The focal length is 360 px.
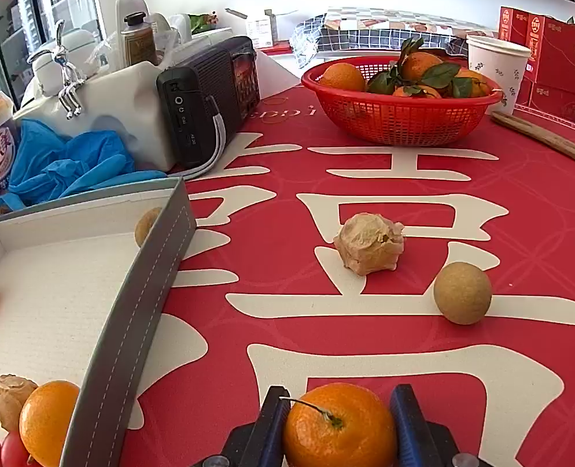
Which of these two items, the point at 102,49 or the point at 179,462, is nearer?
the point at 179,462

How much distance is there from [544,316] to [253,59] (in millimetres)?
353

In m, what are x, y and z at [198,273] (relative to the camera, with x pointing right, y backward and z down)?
(-0.048, -0.186, 0.020)

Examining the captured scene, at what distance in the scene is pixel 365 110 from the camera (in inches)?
9.56

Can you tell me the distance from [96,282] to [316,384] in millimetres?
145

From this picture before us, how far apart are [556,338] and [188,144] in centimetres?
26.9

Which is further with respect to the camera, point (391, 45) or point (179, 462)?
point (391, 45)

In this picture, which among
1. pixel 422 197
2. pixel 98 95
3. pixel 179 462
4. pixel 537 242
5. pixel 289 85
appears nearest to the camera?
pixel 179 462

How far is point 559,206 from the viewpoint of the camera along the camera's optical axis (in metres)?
0.19

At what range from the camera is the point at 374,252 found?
15.3cm

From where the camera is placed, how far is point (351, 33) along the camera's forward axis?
128.5cm

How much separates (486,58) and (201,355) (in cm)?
36.3

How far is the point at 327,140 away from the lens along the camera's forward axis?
0.29m

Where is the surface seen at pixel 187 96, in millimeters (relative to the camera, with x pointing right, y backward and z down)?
(-74, -240, -102)

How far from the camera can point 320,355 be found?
5.36 inches

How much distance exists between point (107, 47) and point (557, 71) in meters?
1.41

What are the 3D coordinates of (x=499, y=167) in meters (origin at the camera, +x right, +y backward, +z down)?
(0.158, -0.236, -0.058)

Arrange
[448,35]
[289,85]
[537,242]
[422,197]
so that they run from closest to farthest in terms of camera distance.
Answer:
[537,242] < [422,197] < [289,85] < [448,35]

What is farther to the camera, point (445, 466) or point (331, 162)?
point (331, 162)

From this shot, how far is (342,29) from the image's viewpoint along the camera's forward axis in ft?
4.20

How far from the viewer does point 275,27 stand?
154.7 centimetres

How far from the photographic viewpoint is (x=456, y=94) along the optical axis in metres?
0.24

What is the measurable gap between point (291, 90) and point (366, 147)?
0.20m
